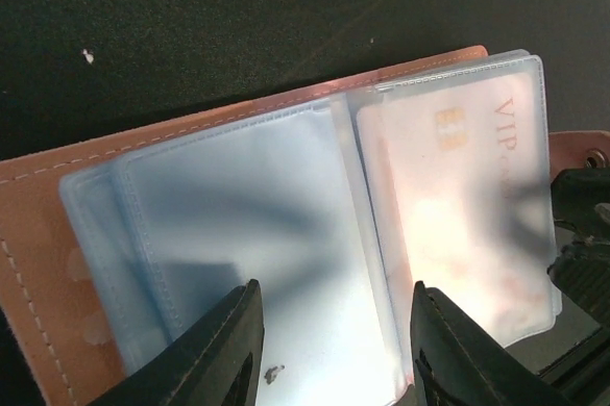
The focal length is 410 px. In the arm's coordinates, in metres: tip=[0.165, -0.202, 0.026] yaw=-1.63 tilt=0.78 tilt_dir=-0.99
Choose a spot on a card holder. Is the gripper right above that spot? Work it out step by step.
Card holder: pixel (339, 199)
Where the gripper would land: (305, 293)
Gap right in the picture ≈ 0.010 m
Gap up in the picture ≈ 0.025 m
Picture right, in the arm's axes = (cos(yaw), sin(yaw)) = (cos(-1.63), sin(-1.63)) = (-0.059, -0.998)
Picture up, in the arm's axes = (-sin(yaw), cos(yaw)) = (0.998, -0.059)
Move = gap right · picture right + gap up · picture up = 0.010 · (-0.059, -0.998) + 0.025 · (0.998, -0.059) = (0.024, -0.011) m
Goal = tip + move = (0.165, -0.202) + (0.024, -0.011) = (0.189, -0.213) m
Length of the move = √(0.024² + (-0.011)²) = 0.026 m
Lined up (within 0.02 m)? 0.026 ≥ 0.02, so no
